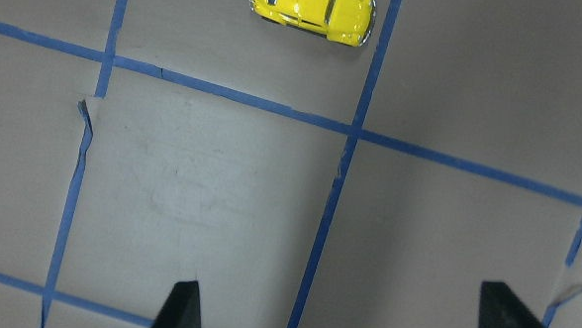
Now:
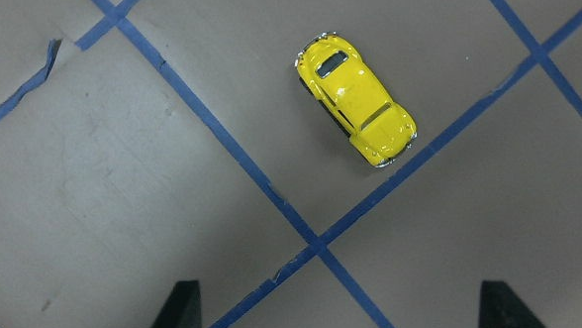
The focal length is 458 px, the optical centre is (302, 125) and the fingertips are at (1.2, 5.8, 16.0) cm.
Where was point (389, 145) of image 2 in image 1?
[358, 22]
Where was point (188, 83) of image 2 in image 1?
[188, 74]
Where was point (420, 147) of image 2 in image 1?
[384, 9]
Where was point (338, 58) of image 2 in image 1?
out of view
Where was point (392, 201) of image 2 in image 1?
[389, 63]
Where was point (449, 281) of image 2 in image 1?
[473, 98]
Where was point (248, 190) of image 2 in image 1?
[280, 123]
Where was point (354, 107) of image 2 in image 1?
[311, 10]
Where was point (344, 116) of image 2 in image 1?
[309, 22]
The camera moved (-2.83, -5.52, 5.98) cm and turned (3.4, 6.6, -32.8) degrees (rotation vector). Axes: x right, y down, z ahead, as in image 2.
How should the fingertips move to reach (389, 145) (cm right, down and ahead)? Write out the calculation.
In image 1: (358, 22)
Lens distortion: small
Without the rotation = (358, 22) rotated by (-3.4, -6.6, 32.8) degrees = (346, 81)
Disparity in y = 81 - 145 = -64 px
Pixels from centre = 81 - 125 = -44 px
Depth = (focal length * move down - pixels from centre * move ahead) / disparity = (458 * (-5.52) - (-44) * 5.98) / (-64) = (-2528.16 - (-263.12)) / (-64) = -2265.04 / (-64) = 35.4 cm
Right of the camera = (x - centre x) * depth / focal length = (389 - 302) * 35.4 / 458 = 6.7 cm
Down from the camera = (y - centre y) * depth / focal length = (145 - 125) * 35.4 / 458 = 1.5 cm
Offset = (right, down, depth) - fingertips = (6.7, 1.5, 35.4) - (1.2, 5.8, 16.0) = (5.5, -4.3, 19.4) cm
Between the fingers? no
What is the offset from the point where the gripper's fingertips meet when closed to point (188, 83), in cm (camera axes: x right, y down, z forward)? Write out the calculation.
In image 1: (188, 74)
Lens distortion: small
Without the rotation = (188, 74) rotated by (-3.4, -6.6, 32.8) degrees = (174, 29)
Disparity in y = 29 - 83 = -54 px
Pixels from centre = 29 - 125 = -96 px
Depth = (focal length * move down - pixels from centre * move ahead) / disparity = (458 * (-5.52) - (-96) * 5.98) / (-54) = (-2528.16 - (-574.08)) / (-54) = -1954.08 / (-54) = 36.2 cm
Right of the camera = (x - centre x) * depth / focal length = (188 - 302) * 36.2 / 458 = -9.0 cm
Down from the camera = (y - centre y) * depth / focal length = (83 - 125) * 36.2 / 458 = -3.3 cm
Offset = (right, down, depth) - fingertips = (-9.0, -3.3, 36.2) - (1.2, 5.8, 16.0) = (-10.2, -9.1, 20.2) cm
Between the fingers? no
